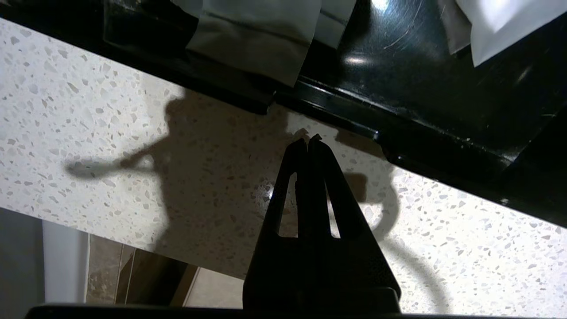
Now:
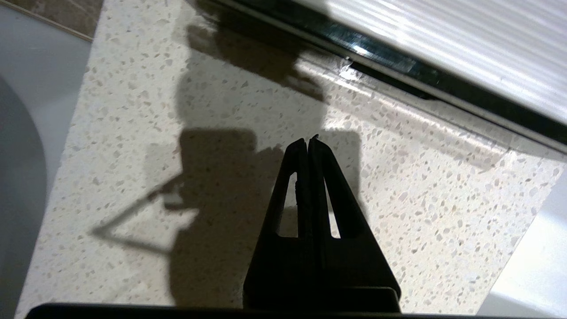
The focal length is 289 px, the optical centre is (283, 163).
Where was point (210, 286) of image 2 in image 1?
[221, 117]
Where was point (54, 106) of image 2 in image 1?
out of view
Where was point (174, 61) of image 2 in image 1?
out of view
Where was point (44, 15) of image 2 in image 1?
out of view
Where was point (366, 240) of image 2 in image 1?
on the gripper
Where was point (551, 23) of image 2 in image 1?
out of view
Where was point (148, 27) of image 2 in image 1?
out of view
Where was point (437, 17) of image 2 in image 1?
out of view
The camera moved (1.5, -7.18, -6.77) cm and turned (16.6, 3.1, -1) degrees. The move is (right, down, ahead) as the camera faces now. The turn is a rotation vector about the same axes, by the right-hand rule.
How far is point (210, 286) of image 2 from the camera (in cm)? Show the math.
In image 1: (221, 117)
Lens distortion: small
Without the rotation = (221, 117) rotated by (-16.6, -3.1, 1) degrees = (205, 200)
Disparity in y = 200 - 286 = -86 px
Pixels from centre = 200 - 163 = 37 px
Depth = (focal length * move down - pixels from centre * move ahead) / disparity = (289 * (-7.18) - 37 * (-6.77)) / (-86) = (-2075.02 - (-250.49)) / (-86) = -1824.53 / (-86) = 21.2 cm
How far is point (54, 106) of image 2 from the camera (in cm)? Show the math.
In image 1: out of view, so can't triangulate
Depth ≈ 41.5 cm
